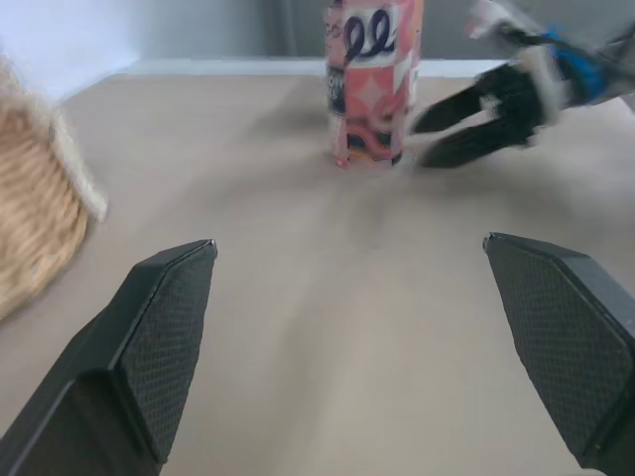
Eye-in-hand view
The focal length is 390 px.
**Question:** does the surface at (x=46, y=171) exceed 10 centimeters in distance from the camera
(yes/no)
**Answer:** Yes

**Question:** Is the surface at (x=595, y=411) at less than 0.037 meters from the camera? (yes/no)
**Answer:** No

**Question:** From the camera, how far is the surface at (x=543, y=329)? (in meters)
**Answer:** Looks like 0.08 meters.

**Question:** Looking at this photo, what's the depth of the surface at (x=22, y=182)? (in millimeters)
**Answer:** 250 millimeters, roughly.

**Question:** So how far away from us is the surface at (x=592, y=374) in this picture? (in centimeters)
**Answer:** The surface at (x=592, y=374) sits about 6 centimeters away.

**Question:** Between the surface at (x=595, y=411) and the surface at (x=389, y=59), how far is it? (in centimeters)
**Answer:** Somewhere around 29 centimeters.

